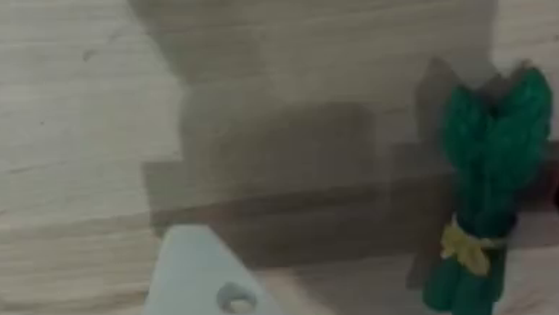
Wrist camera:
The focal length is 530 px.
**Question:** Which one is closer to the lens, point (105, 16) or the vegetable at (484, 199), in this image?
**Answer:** It looks like point (105, 16) is nearer.

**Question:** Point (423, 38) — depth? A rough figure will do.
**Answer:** Maybe 0.15 meters.

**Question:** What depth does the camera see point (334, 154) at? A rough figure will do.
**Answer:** Estimated at 0.16 meters.

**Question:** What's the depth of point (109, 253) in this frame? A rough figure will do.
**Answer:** Roughly 0.18 meters from the viewpoint.

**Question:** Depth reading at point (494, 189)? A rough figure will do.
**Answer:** That's 0.15 meters.

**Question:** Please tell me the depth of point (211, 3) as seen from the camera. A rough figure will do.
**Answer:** 0.14 meters, roughly.

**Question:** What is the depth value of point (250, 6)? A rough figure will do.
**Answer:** Point (250, 6) sits about 0.14 meters away.

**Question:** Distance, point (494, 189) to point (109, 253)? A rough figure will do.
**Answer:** Best guess: 0.13 meters.

